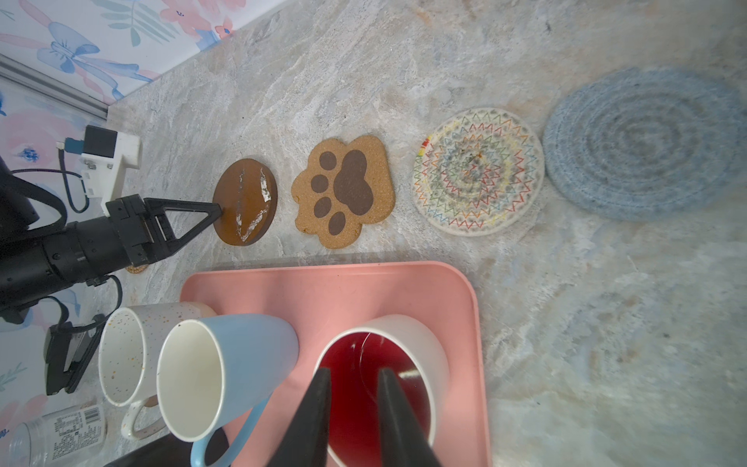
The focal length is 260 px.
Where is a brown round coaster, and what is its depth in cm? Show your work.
Pixel: (245, 195)
Opposite edges: (244, 158), (244, 245)
Size in the image = 245 - 158 = 87 px
True size ~ 11.2 cm
Depth = focal length * true size / size in the image = 260 * 11.2 / 87 = 33.5 cm
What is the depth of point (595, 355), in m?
0.184
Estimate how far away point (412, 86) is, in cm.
27.5
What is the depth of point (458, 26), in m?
0.262
